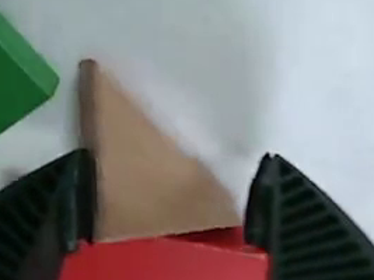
The actual distance between pixel (158, 64) and pixel (337, 158) is close to 4.4 centimeters.
The depth of pixel (157, 195) is 13.0 centimeters.
Measured from the camera, pixel (337, 158) is 13.9 centimeters away.
Of pixel (245, 275) and pixel (245, 2), the shallower in depth is pixel (245, 2).
